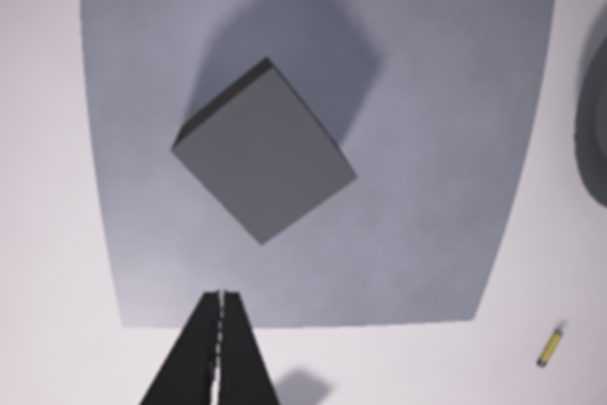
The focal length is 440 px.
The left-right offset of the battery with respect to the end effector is 294 millimeters to the right.
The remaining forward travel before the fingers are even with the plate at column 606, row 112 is 158 millimeters.
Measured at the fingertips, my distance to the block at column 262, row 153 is 109 millimeters.
